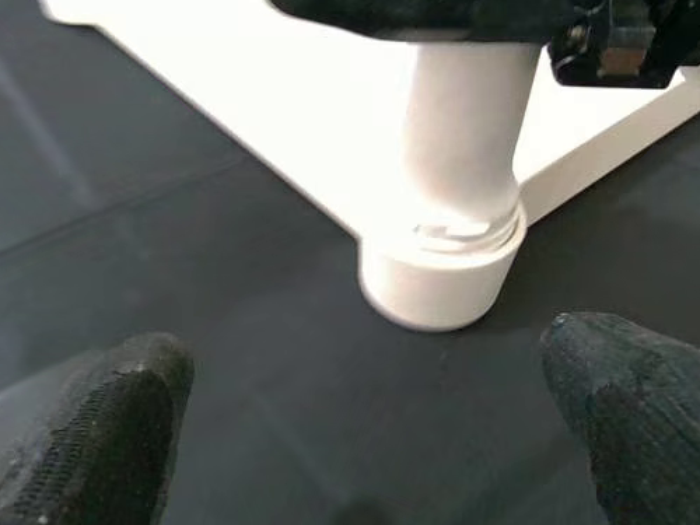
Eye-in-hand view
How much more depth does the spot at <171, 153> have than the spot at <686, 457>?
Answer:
22.5 centimeters
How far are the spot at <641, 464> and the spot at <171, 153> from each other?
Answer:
26.8 centimeters
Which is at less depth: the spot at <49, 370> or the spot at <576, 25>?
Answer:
The spot at <576, 25>
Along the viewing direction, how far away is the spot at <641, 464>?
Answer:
7.5 centimeters
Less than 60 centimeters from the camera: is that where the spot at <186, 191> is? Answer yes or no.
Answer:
Yes
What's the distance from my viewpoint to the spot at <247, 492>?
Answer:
16.0 centimeters
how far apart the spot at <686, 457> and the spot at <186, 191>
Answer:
23.9 centimeters
